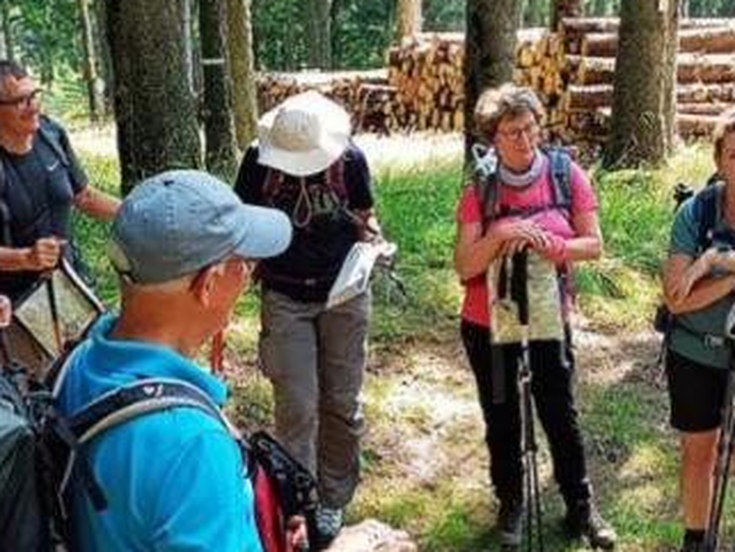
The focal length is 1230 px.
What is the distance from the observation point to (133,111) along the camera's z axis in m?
7.82

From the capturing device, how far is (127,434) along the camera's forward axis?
211 centimetres

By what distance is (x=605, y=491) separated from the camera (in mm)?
6849

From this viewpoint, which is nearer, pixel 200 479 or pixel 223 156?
pixel 200 479

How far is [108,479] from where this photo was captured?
7.00 feet

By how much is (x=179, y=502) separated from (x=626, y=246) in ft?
26.6

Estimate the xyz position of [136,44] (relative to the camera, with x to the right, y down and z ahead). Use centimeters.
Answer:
(-143, -143, 763)

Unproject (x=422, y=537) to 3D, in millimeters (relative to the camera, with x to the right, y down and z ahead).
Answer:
(283, 1342, 6317)

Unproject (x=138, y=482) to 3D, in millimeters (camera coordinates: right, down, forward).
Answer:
(-398, 358, 2100)

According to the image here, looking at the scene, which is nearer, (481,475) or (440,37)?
(481,475)

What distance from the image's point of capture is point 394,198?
11.0 metres

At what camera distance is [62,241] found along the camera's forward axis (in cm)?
533

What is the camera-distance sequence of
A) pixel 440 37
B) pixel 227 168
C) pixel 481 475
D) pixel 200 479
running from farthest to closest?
pixel 440 37 → pixel 227 168 → pixel 481 475 → pixel 200 479

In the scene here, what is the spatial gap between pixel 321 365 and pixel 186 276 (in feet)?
11.9

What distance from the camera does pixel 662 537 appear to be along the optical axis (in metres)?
6.27

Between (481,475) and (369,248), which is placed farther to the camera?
(481,475)

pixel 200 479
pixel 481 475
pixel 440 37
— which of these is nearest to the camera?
pixel 200 479

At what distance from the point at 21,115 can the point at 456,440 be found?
11.0 feet

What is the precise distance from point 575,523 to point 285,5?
120ft

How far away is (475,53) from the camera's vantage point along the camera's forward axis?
9.61m

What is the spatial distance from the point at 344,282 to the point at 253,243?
3231mm

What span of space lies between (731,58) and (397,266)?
340 inches

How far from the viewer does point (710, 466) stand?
5.49m
